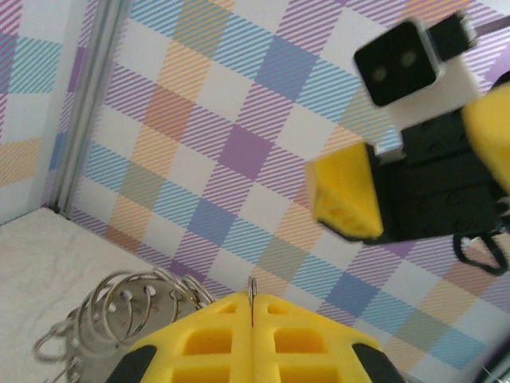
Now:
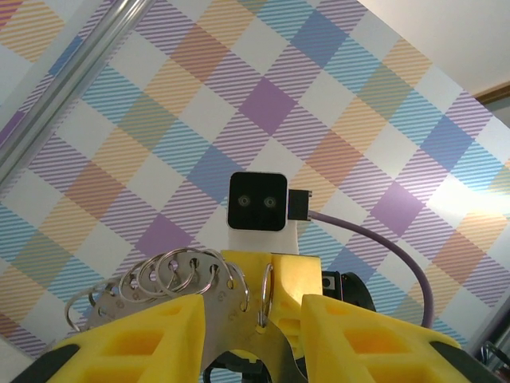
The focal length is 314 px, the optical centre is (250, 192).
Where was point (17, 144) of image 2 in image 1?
[89, 82]
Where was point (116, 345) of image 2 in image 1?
on the gripper
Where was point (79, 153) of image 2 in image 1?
[144, 78]
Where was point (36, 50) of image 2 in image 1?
out of view
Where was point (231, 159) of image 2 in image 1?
[300, 47]
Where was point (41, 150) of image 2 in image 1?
[110, 83]
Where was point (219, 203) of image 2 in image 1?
[294, 101]
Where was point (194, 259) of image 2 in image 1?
moved
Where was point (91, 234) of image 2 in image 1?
[176, 156]
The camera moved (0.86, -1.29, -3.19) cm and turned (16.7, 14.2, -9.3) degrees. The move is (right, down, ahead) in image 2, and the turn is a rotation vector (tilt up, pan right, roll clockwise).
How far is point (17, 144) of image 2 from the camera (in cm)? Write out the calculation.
Same point in image 1: (89, 82)
Lens distortion: small
Corrected for the turn = (89, 82) rotated by (-16.7, -14.2, 9.3) degrees = (8, 135)
Disparity in x = 8 - 17 = -9 px, too small to triangulate
Estimated depth ~ 59.4 cm
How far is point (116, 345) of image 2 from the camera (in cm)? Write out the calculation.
Same point in image 1: it moves with the camera, so can't triangulate
Estimated depth ~ 6.8 cm
